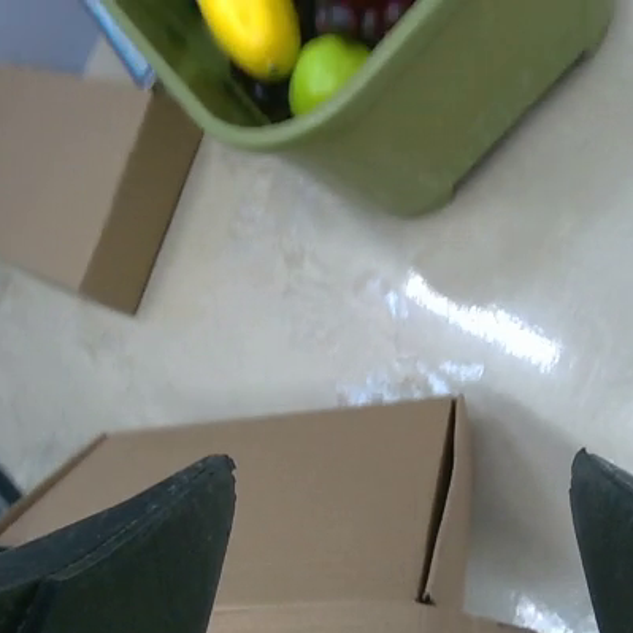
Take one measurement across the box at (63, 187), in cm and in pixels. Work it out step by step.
Actual span ≈ 18.4 cm
Endpoints: (31, 274), (104, 81)
Span in pixels = √((104 - 31)² + (274 - 81)²) = 206 px
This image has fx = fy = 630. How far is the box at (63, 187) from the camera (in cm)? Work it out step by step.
Depth = focal length · actual span / span in pixels = 630 · 18.4 / 206 = 56.3 cm
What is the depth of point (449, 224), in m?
0.453
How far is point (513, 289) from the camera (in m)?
0.426
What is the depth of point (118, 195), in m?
0.525
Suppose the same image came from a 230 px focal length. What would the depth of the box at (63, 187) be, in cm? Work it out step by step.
Depth = focal length · actual span / span in pixels = 230 · 18.4 / 206 = 20.5 cm
